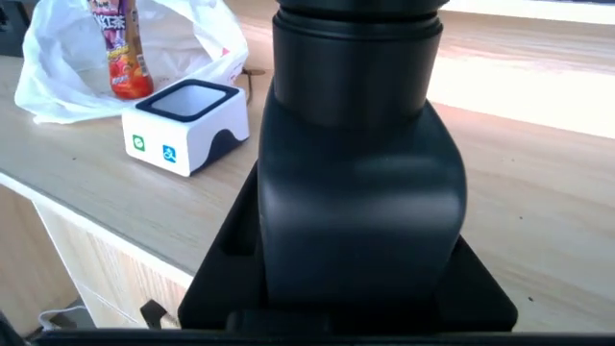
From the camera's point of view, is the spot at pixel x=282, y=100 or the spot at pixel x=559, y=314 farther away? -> spot at pixel x=559, y=314
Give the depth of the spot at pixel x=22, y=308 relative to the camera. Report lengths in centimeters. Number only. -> 107.7
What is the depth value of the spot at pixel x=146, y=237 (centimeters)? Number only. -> 27.6
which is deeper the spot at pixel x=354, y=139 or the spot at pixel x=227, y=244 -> spot at pixel x=227, y=244
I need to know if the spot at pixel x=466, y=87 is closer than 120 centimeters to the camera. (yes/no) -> yes
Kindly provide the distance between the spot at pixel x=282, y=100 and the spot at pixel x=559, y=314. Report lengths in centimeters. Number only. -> 26.6
